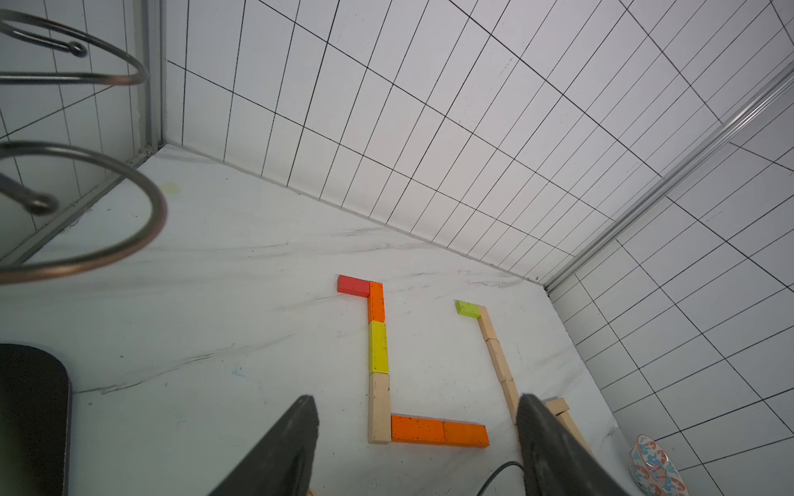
how about the orange rectangular block seen at <423, 431>, up or down from the tool axis in the gripper cam? Down.
Robot, how far forward along the approach axis is the plain wooden block seen at <379, 379> from your fingertips? [cm] 23.8 cm.
How far laterally do the gripper fingers have to travel to be aligned with the plain wooden block seen at <379, 379>? [cm] 4.9 cm to the left.
Quick one: lateral offset from the jaws to the red rectangular block seen at <354, 286>? [cm] 10.6 cm to the left.
Determine the left-right offset of the orange rectangular block seen at <423, 431> from the fingertips. [cm] 1.8 cm to the right.
Would the gripper still be short of the orange rectangular block seen at <423, 431> after advancing 26 cm in the direction it points? True or false? False.
